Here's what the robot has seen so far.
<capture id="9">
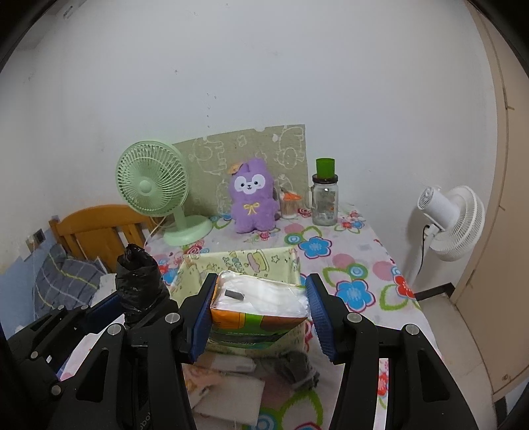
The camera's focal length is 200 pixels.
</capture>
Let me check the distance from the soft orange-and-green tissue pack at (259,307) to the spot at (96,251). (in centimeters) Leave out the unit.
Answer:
117.6
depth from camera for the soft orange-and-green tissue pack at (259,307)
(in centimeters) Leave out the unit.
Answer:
9.7
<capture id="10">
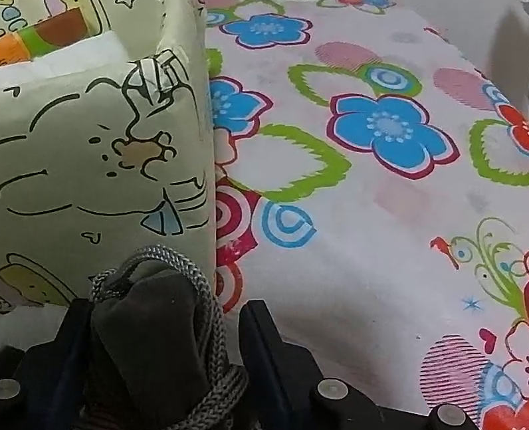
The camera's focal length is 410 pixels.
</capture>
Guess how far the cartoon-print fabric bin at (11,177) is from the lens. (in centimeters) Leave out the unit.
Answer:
8.8
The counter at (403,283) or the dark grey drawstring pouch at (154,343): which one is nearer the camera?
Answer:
dark grey drawstring pouch
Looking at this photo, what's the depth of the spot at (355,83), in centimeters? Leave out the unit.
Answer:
27.7
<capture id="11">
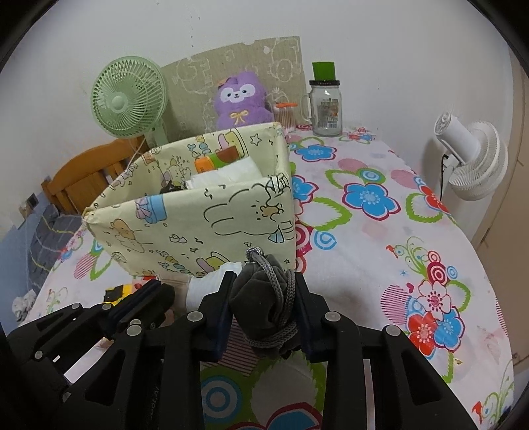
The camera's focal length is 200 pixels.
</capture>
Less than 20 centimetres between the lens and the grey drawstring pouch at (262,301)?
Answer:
Yes.
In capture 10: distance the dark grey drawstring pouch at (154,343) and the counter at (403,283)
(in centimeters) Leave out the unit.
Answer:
11.1
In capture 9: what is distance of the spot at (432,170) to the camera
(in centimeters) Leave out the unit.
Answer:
59.2
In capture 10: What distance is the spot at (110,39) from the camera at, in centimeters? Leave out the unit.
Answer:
16.9
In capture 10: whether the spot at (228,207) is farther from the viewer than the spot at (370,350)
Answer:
Yes.
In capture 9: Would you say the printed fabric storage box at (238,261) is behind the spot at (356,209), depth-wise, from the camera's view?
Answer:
No.
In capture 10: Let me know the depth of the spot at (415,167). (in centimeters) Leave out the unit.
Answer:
21.4
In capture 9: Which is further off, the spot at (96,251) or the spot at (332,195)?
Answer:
spot at (96,251)
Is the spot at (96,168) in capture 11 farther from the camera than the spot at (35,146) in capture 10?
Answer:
Yes.
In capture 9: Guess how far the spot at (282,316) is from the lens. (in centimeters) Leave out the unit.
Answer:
9.7
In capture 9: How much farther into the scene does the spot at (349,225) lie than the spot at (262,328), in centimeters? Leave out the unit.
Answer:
45.5
